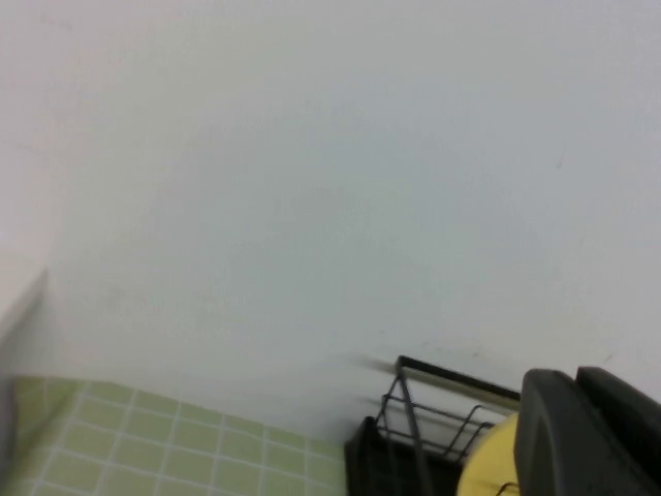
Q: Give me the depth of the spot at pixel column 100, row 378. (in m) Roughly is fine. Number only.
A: 0.71
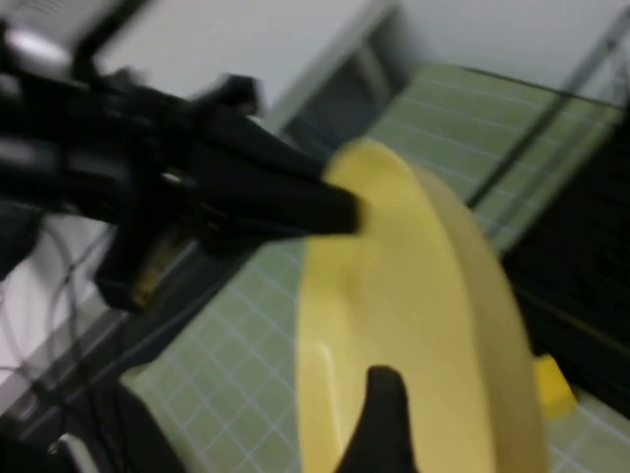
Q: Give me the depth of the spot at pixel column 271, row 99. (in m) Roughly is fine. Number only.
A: 0.84
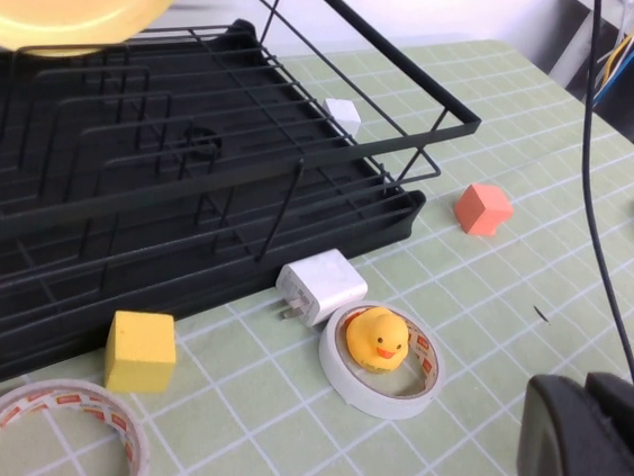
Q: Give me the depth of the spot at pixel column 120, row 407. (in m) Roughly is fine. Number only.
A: 0.40
